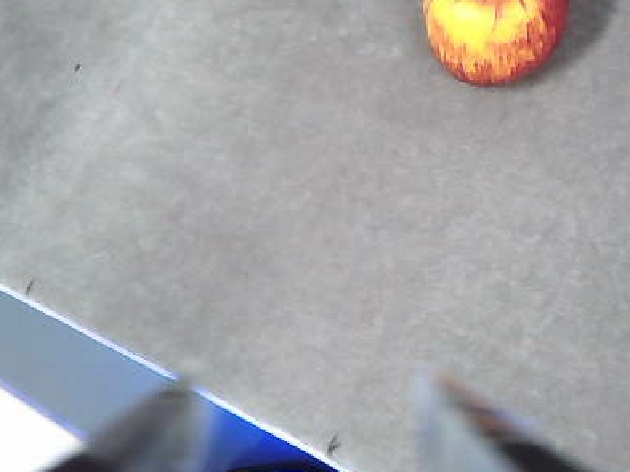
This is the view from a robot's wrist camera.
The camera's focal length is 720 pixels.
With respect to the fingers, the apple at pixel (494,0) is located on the right.
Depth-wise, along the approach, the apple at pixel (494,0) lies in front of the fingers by 23.2 centimetres.
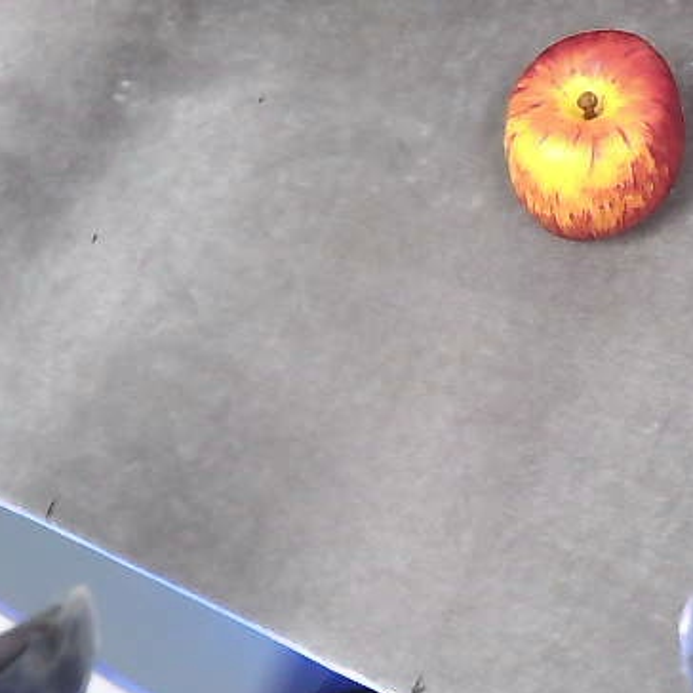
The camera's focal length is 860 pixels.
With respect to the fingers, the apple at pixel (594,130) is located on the right.
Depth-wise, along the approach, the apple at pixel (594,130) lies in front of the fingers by 22.1 centimetres.
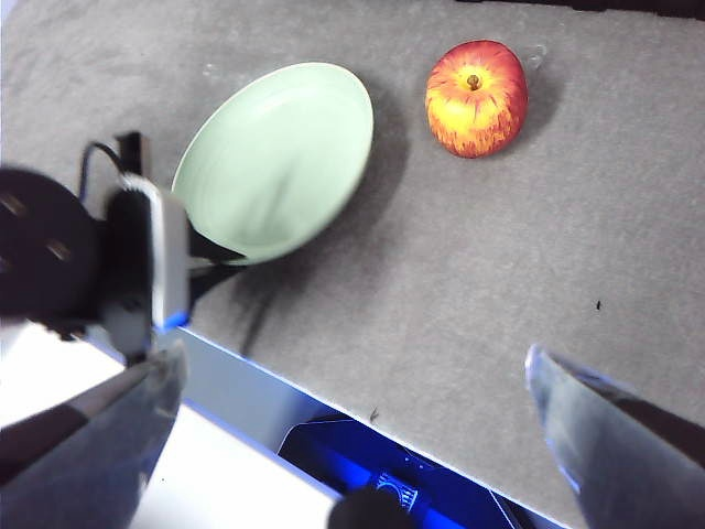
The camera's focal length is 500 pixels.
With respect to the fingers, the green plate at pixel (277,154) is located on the left.
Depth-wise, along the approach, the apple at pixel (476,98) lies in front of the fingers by 22.1 centimetres.
